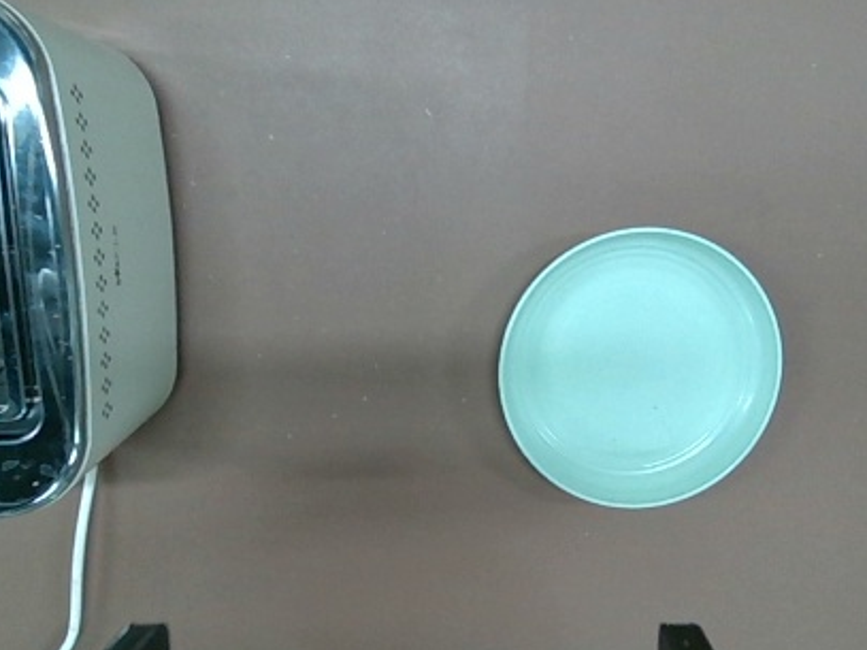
<question>In the camera view, which side of the toaster, right or left, faces away from the gripper?</question>
<answer>left</answer>
<question>Does a leftward nudge carry the toaster toward the centre or away from the centre of the image?</question>
<answer>away from the centre</answer>
